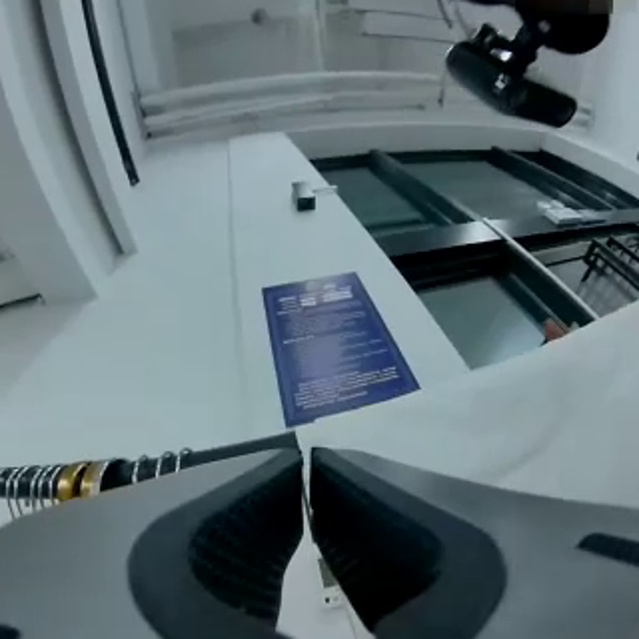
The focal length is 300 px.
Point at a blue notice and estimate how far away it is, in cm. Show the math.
Pixel: (336, 356)
Edge pixels: (274, 358), (386, 330)
Size in pixels = √((386 - 274)² + (358 - 330)²) = 115 px
Physical size ≈ 28.9 cm
Distance from the camera = focal length × physical size / size in pixels = 300 × 28.9 / 115 = 75.4 cm
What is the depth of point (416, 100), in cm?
317.5
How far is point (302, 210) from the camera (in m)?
1.331
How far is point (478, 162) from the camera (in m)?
3.582
